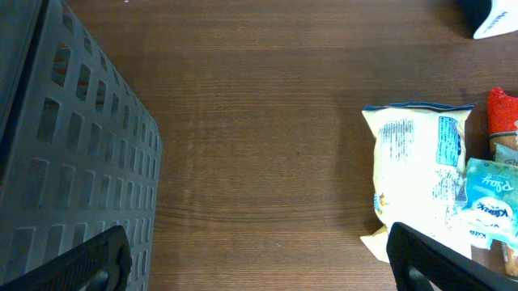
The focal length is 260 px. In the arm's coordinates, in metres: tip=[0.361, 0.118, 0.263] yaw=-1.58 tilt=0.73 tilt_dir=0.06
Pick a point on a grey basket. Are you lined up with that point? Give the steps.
Grey basket: at (82, 149)
Going straight down, the gripper lands at: (269, 224)
Gap right in the image ~ -0.122 m
Gap up in the image ~ 0.050 m
Image right, in the arm's axes = (cos(yaw), sin(yaw)) = (cos(-1.58), sin(-1.58)) = (-0.009, -1.000)
Image up, in the arm's axes = (-sin(yaw), cos(yaw)) = (1.000, -0.009)
Move = gap right * image right + gap up * image up = -0.122 * (-0.009, -1.000) + 0.050 * (1.000, -0.009) = (0.051, 0.122) m
Target = tip + move = (0.361, 0.118) + (0.051, 0.122) = (0.412, 0.240) m
Length of the move = sqrt(0.051**2 + 0.122**2) = 0.132 m
Lined up (within 0.02 m)? 0.132 >= 0.02, so no
